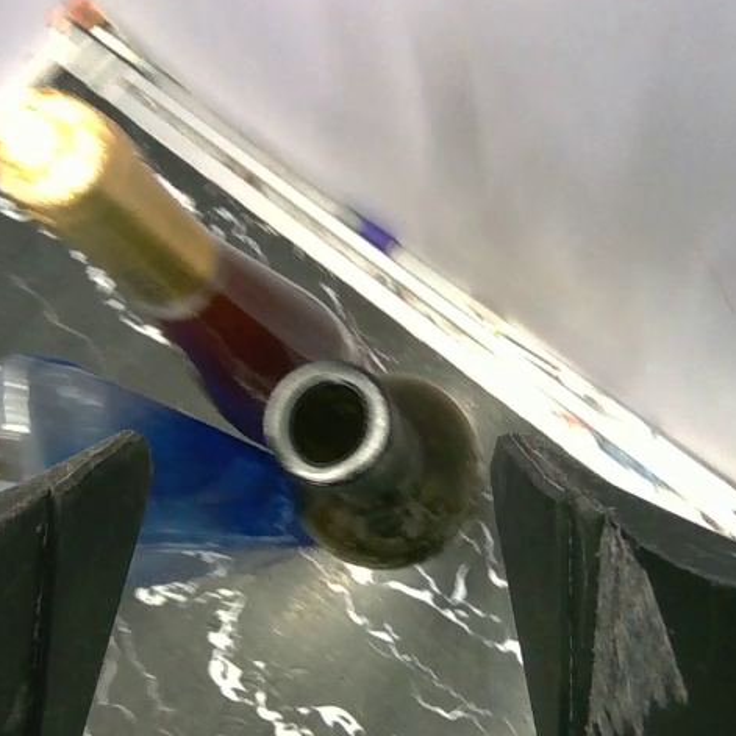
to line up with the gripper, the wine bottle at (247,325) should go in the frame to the right.
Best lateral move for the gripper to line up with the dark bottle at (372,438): right.
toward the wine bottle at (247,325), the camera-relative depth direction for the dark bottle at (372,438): farther
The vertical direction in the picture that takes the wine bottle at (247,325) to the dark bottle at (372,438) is down.
